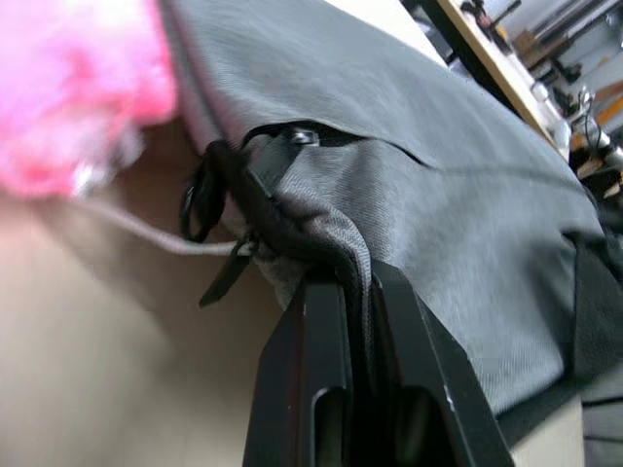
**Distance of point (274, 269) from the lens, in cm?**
9.3 cm, roughly.

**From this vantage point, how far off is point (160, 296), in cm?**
Its depth is about 13.6 cm.

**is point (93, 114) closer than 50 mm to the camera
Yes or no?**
No.

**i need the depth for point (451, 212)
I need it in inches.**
Approximately 5.6 in.

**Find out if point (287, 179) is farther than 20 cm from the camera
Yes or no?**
No.

